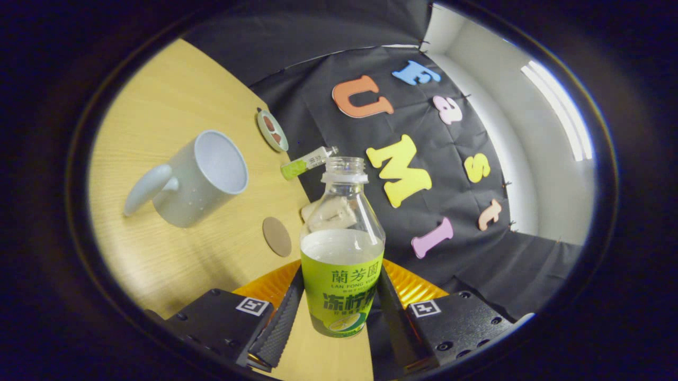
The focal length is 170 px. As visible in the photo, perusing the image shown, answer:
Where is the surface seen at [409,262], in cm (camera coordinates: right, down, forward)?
(38.2, 45.8, 86.1)

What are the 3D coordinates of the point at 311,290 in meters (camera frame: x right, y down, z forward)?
(-0.024, 0.083, 0.107)

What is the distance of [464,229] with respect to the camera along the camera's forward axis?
831 millimetres

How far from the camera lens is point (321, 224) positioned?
0.108m

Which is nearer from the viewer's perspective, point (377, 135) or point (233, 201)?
point (233, 201)

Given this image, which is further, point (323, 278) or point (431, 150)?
point (431, 150)

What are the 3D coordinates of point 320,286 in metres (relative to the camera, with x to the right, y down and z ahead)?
(-0.016, 0.073, 0.101)

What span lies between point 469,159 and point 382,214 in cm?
63.3

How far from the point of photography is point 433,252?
842 mm

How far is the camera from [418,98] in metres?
0.755

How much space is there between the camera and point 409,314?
6.0 centimetres

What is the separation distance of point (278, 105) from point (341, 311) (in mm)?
934

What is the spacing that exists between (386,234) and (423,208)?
247 mm

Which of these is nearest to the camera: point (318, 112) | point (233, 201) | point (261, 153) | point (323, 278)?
point (323, 278)

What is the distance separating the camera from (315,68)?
0.664 meters

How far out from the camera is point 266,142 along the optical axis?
56.6 centimetres

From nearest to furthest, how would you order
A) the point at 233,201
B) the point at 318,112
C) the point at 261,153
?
the point at 233,201 < the point at 261,153 < the point at 318,112

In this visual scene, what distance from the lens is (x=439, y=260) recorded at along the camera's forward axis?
857 millimetres

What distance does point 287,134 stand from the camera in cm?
73.5

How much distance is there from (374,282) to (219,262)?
211 mm

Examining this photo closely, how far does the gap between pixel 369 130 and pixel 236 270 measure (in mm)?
806

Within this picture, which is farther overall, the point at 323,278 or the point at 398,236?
the point at 398,236
